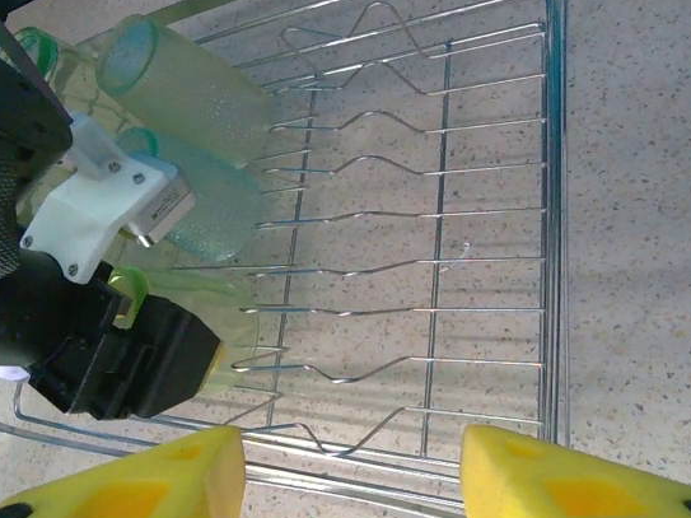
3D distance between pixel column 196, row 227 and pixel column 631, row 484 - 32.1 cm
3D distance between pixel column 172, row 36 and pixel column 47, row 46 - 8.6 cm
3D distance between pixel column 131, row 481 and pixel column 499, row 297 - 27.3 cm
